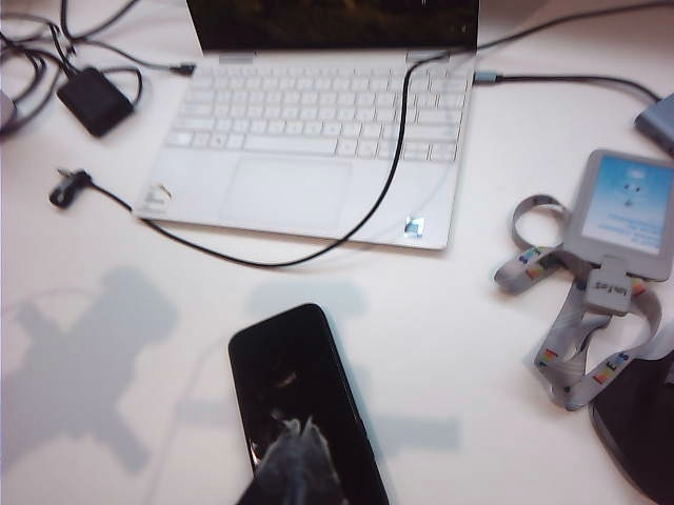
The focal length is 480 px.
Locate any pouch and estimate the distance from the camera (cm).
Pouch not visible

In this picture, how far from the camera is point (614, 487)?
28.9 centimetres

Give the pixel coordinates of any tiny black charger plug.
(70, 188)

